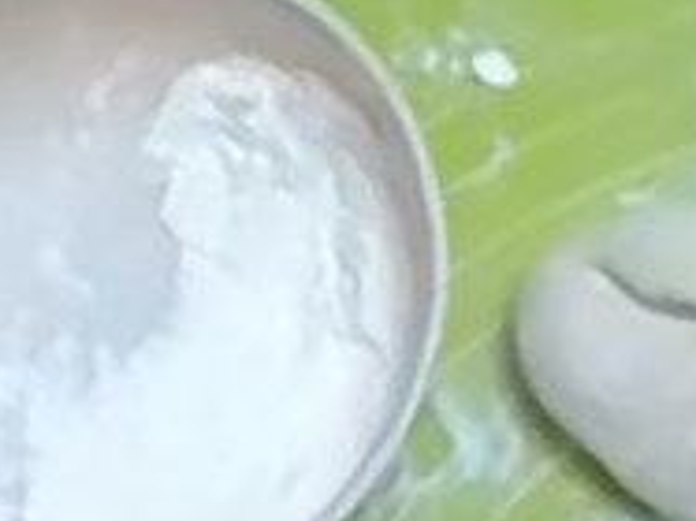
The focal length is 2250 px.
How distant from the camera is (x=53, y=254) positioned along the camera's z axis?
40.7 cm

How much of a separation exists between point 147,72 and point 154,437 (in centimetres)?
6.5

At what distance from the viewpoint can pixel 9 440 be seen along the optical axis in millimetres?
400

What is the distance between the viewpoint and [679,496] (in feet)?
1.214

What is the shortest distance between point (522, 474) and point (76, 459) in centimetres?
7.8

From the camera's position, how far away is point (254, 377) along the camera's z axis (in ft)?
1.299

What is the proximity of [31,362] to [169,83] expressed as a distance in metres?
0.055

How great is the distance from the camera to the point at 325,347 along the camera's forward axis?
393 millimetres

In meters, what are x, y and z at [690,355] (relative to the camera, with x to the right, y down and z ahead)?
(0.056, 0.016, 0.366)

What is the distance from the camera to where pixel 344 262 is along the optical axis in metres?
0.393

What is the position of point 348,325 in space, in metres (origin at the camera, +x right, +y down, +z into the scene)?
(0.000, 0.011, 0.392)

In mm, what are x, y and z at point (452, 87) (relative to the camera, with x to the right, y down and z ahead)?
(19, -32, 414)

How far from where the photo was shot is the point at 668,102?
412 millimetres

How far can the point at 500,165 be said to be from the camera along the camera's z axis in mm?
411

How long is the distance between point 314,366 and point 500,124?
0.192 ft

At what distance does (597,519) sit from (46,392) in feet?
0.326

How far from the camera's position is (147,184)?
0.408 m
